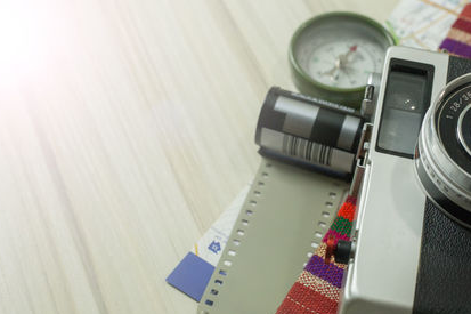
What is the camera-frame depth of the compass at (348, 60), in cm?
34.2
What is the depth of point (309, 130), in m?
0.32
